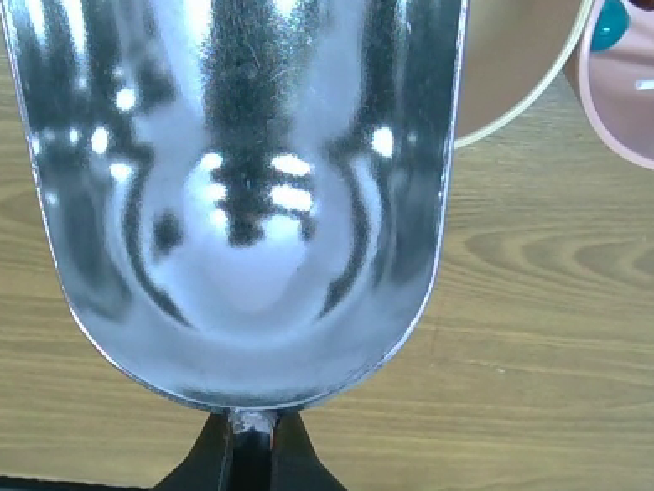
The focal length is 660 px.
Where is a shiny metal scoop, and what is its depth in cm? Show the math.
Position in the image: (237, 89)
Edge pixels: (34, 168), (448, 168)
Apparent size = 448 − 34 = 414 px
Actual size ≈ 6.0 cm
Distance from the camera = focal length × actual size / apparent size = 660 × 6.0 / 414 = 9.6 cm
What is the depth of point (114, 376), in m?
0.305
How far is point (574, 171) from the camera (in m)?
0.221
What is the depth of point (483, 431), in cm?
32.4
